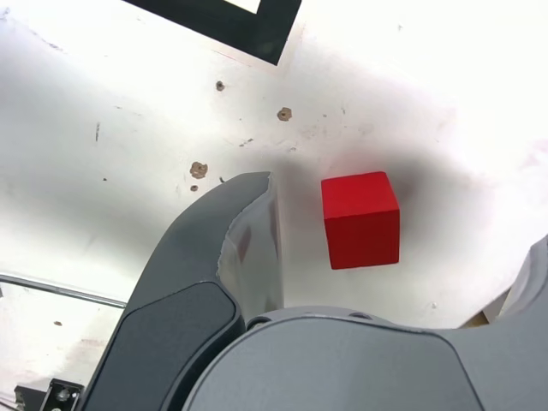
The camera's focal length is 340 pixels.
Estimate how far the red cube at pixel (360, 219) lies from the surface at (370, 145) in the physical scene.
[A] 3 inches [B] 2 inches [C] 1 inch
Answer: [B] 2 inches
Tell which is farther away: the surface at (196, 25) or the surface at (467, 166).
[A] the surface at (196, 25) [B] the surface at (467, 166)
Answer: [B] the surface at (467, 166)
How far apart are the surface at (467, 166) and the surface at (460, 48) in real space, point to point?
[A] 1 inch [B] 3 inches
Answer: [B] 3 inches
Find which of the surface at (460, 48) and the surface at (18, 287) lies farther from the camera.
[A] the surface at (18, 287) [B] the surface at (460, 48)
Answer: [A] the surface at (18, 287)
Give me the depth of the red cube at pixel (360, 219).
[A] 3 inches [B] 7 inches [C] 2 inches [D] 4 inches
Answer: [B] 7 inches
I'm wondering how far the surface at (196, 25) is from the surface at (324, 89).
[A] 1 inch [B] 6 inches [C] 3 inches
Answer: [C] 3 inches
